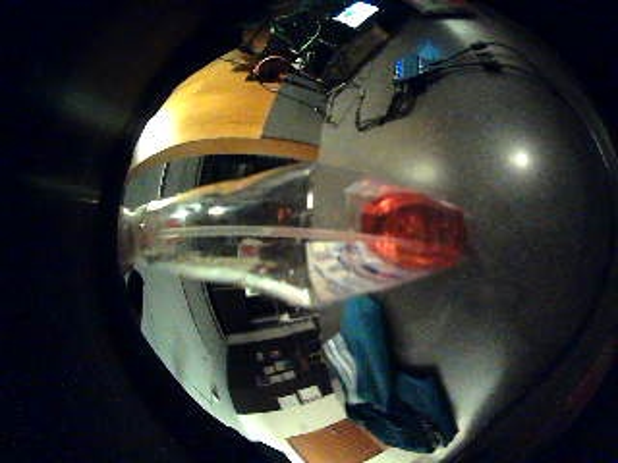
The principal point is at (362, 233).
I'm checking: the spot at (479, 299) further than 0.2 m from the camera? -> No.
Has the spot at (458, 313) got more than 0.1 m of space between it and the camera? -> Yes.
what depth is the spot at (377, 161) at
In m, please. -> 0.241 m.
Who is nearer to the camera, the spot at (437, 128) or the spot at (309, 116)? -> The spot at (437, 128).
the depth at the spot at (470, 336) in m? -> 0.120 m.
